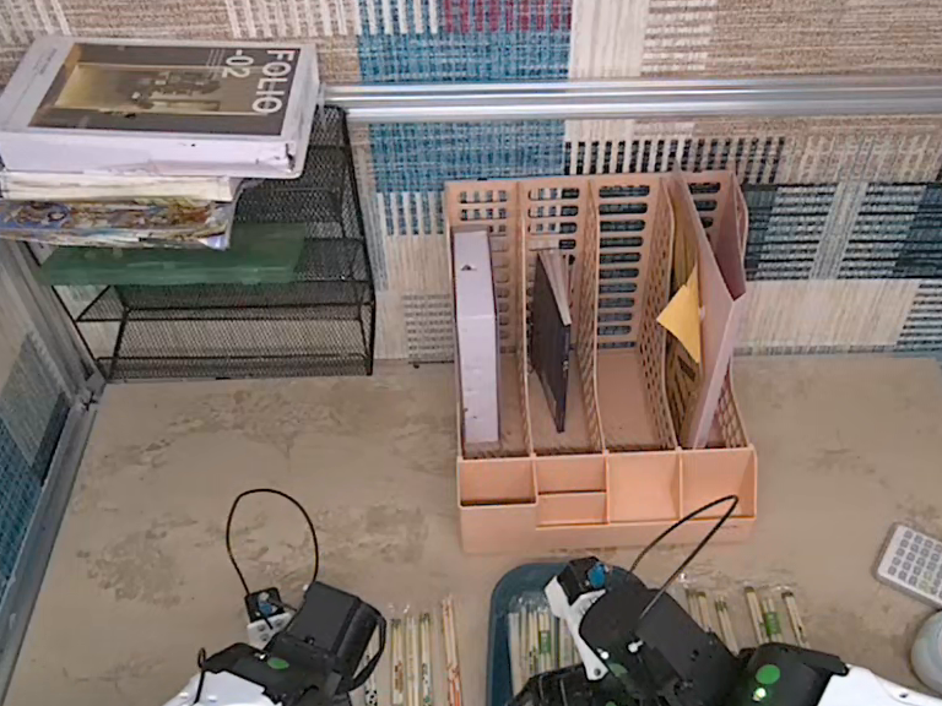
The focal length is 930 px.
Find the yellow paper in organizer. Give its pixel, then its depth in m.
(681, 316), 0.906 m
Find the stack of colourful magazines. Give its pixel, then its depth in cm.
(106, 210), 84.2 cm
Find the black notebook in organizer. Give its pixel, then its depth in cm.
(547, 316), 103.9 cm
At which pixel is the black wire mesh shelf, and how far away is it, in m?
(321, 325), 1.221 m
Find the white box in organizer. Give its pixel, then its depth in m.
(474, 259), 1.048 m
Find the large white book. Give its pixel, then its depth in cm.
(177, 107), 85.0 cm
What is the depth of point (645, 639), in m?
0.595
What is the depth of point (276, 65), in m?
0.895
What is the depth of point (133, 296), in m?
1.178
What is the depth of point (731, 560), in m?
1.036
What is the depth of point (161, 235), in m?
0.819
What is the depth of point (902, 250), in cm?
114.8
